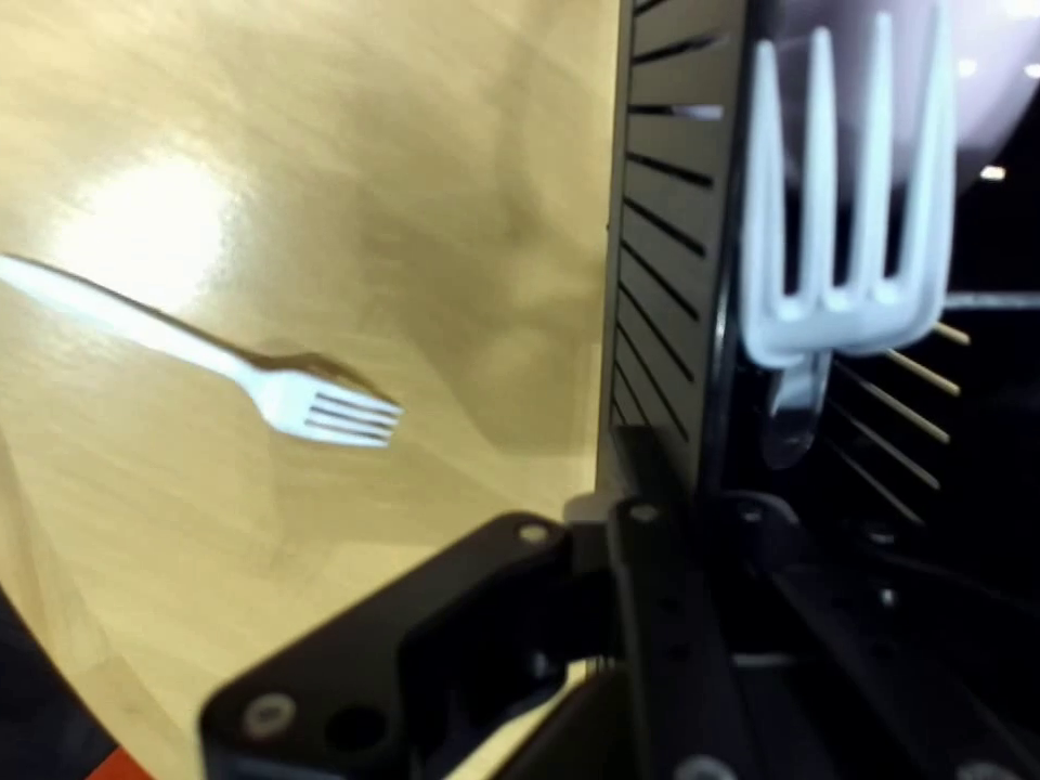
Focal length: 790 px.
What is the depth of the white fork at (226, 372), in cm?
29.4
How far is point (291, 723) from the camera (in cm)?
8.4
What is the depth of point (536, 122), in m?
0.277
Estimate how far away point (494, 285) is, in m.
0.299
